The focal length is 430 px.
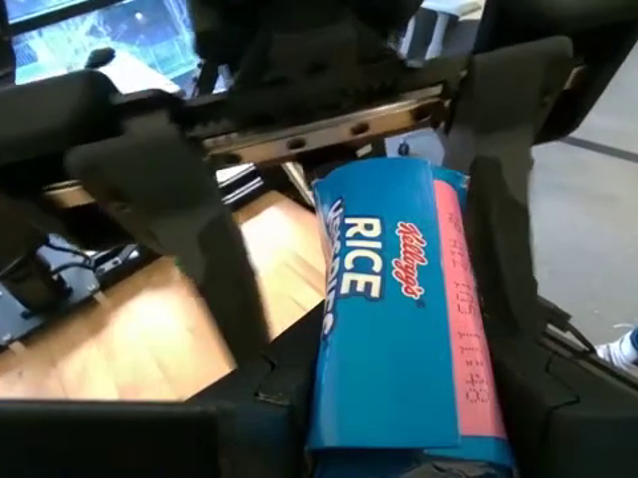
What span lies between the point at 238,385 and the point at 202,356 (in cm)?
45.5

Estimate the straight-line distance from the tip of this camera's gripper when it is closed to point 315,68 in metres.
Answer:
0.07

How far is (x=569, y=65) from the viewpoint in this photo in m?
0.11

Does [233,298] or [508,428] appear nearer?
[508,428]

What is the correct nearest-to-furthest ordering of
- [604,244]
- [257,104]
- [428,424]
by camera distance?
[428,424] → [257,104] → [604,244]

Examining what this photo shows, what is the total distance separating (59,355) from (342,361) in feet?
1.92

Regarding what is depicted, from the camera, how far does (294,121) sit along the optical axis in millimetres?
130

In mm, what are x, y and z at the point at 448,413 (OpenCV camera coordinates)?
(19, 26, 63)

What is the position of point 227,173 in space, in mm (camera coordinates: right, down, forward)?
(-153, -111, 744)

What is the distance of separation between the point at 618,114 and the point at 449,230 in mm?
2616

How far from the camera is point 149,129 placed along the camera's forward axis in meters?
0.11

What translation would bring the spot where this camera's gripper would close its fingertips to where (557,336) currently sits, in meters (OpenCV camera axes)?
(0.209, 0.073, 0.283)

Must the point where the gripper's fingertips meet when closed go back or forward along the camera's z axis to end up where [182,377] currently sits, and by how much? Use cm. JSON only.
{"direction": "forward", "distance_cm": 36.4}

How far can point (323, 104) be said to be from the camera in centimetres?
12.8

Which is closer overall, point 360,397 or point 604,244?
point 360,397

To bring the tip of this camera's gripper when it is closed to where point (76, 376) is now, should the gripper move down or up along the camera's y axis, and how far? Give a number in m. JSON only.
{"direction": "down", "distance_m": 0.138}

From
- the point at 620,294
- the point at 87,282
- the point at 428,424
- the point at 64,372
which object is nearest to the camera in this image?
the point at 428,424

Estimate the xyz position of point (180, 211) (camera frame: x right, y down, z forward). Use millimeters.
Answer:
(-35, -7, 111)

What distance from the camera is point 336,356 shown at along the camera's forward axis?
6.9cm

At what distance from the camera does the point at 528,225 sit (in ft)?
0.34

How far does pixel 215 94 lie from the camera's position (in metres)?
0.12

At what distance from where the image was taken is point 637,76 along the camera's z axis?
7.730 feet

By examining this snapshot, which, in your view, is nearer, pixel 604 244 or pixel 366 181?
pixel 366 181

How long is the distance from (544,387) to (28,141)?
12.1 centimetres

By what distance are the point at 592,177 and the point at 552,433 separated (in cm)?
210.9

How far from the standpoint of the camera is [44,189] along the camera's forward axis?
12.7cm

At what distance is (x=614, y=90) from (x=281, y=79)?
2.85 metres
